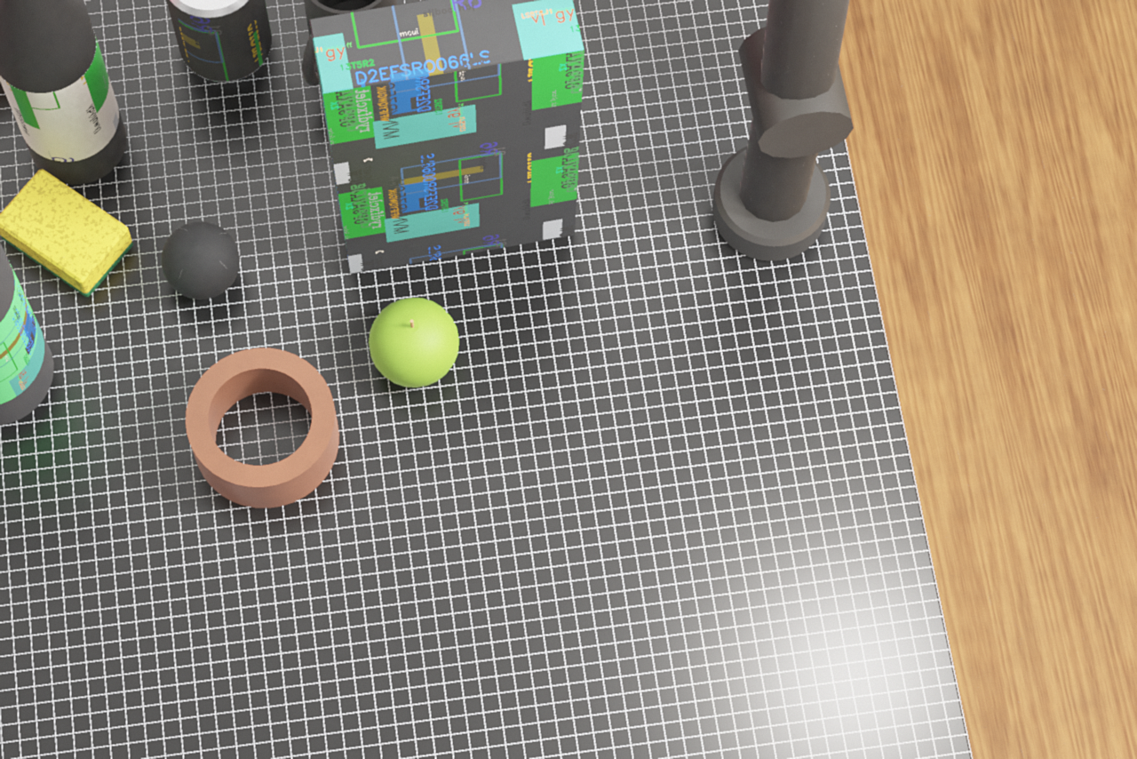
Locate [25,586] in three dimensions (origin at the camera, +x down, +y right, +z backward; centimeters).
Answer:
(15.1, -39.7, -180.5)

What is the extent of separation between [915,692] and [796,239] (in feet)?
1.164

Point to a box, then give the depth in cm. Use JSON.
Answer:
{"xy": [451, 125], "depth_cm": 170.6}

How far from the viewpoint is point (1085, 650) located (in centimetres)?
270.4

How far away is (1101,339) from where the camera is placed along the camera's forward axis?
2.839 m

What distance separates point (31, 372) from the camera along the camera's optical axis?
181.0cm

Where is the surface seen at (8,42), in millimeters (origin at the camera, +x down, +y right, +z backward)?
(-237, -394, -1738)

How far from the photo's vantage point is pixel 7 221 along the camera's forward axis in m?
1.878

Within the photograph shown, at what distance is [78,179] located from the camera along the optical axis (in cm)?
191.6

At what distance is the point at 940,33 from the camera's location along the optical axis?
2982mm

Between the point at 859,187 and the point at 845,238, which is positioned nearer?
the point at 845,238

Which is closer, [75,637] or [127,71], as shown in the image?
[75,637]

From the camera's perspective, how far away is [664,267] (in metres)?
1.908

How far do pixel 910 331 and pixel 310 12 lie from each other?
3.723 ft

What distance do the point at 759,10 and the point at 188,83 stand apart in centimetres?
46.0

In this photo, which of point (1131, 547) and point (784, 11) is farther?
point (1131, 547)

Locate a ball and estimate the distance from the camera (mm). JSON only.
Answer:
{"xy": [200, 259], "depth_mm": 1842}

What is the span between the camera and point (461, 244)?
1.891 metres

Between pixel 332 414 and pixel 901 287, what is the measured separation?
119.6 cm
